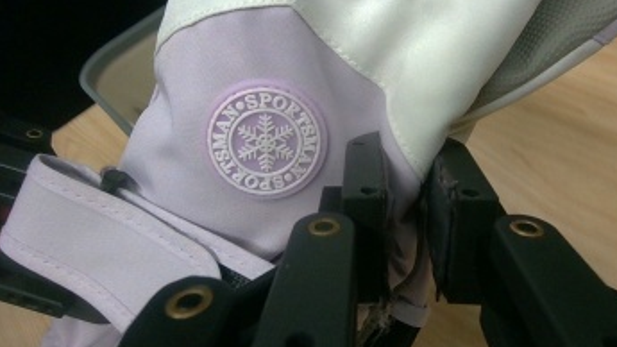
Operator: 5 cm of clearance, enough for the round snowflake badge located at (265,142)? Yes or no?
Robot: yes
